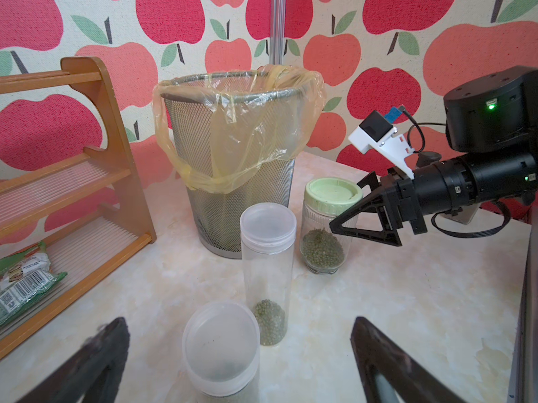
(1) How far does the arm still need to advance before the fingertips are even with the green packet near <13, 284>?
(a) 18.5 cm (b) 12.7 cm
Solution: a
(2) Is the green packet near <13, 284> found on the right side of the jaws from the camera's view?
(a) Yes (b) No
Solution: b
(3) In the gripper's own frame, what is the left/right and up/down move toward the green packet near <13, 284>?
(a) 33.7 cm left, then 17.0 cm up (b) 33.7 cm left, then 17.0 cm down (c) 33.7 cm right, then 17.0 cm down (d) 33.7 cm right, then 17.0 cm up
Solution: b
